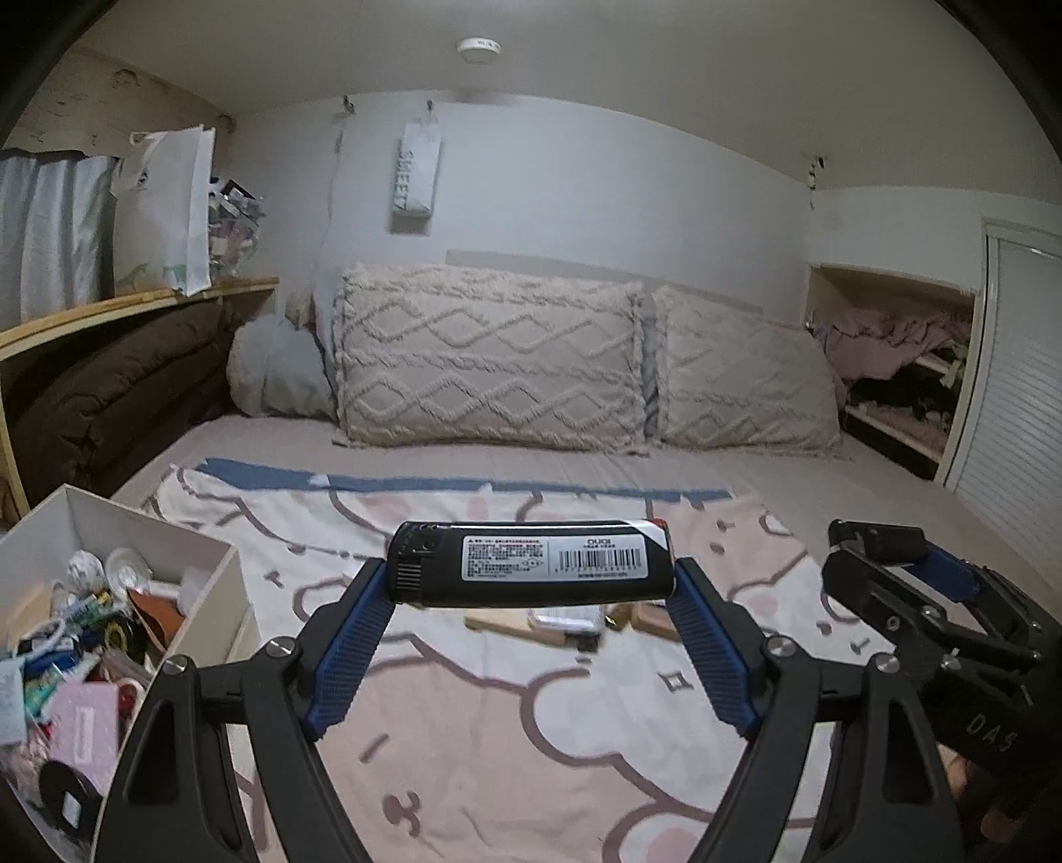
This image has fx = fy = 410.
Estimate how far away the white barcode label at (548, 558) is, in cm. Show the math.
Actual size ≈ 4.9 cm
Endpoints: (462, 559), (645, 557)
Size in pixels = √((645 - 462)² + (559 - 557)²) = 183 px
Distance = focal length · actual size / size in pixels = 410 · 4.9 / 183 = 11.0 cm
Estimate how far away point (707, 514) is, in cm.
58.0
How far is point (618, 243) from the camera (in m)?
1.154
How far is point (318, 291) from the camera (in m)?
0.790
